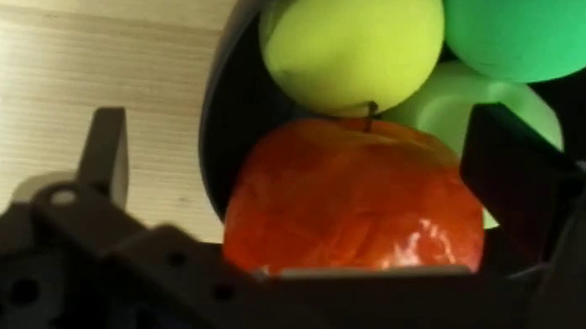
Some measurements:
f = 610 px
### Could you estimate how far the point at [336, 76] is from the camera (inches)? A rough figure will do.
8 inches

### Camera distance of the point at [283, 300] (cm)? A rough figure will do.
8 centimetres

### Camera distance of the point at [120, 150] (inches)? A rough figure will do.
5 inches

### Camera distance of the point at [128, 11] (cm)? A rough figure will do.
23 centimetres

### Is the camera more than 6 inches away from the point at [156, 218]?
Yes

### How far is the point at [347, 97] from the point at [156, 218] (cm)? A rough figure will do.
14 centimetres

